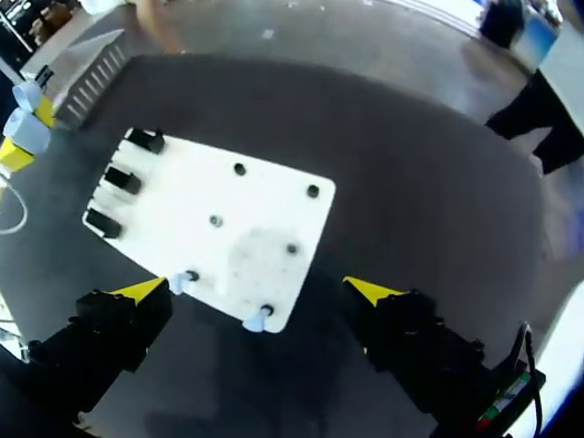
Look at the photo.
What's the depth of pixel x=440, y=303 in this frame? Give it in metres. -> 0.198 m
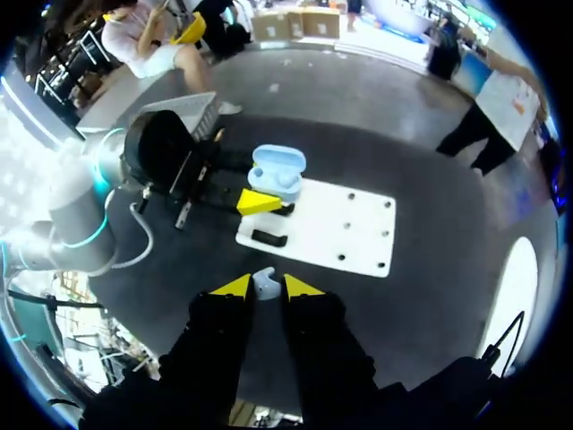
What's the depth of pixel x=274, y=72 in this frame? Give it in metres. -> 1.711 m
